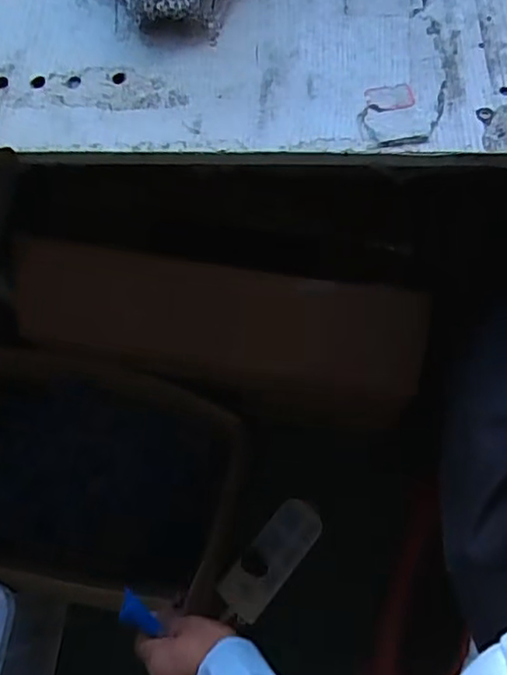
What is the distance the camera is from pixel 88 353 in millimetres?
819

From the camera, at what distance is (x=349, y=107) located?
0.439 meters

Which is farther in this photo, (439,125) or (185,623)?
(185,623)

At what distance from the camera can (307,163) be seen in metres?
0.443

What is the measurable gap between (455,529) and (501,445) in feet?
0.236

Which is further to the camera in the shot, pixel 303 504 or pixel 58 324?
pixel 303 504

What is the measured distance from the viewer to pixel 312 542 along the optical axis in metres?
0.913

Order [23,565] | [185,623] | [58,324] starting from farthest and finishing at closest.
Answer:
[23,565], [58,324], [185,623]

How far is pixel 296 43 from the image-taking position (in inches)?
18.39

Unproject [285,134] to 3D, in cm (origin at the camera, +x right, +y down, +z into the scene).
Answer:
(2.4, -15.3, 43.4)

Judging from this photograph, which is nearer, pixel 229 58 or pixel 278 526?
pixel 229 58

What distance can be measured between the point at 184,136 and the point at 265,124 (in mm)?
63

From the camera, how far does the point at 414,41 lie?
0.460 m

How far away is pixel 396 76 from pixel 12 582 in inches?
28.72

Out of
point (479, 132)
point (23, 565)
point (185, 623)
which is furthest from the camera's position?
point (23, 565)

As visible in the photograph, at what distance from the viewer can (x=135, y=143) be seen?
1.452 feet

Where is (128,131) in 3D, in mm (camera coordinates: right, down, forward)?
(-96, -160, 446)

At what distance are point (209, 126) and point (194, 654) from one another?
45.5cm

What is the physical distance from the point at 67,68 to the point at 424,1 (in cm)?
30.4

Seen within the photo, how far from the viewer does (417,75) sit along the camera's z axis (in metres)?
0.447

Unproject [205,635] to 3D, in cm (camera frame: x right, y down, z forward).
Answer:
(-4.3, 26.4, 56.6)

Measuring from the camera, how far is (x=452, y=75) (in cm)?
44.6

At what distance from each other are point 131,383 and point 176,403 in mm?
73
